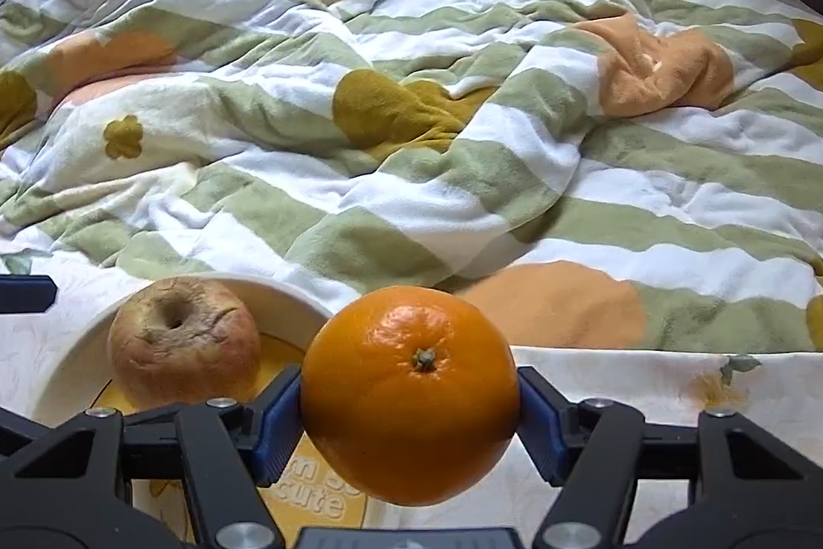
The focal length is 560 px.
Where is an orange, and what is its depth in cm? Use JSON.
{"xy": [408, 390], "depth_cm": 11.2}
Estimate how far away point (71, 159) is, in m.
0.645
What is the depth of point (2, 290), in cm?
19.7
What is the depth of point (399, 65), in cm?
71.6
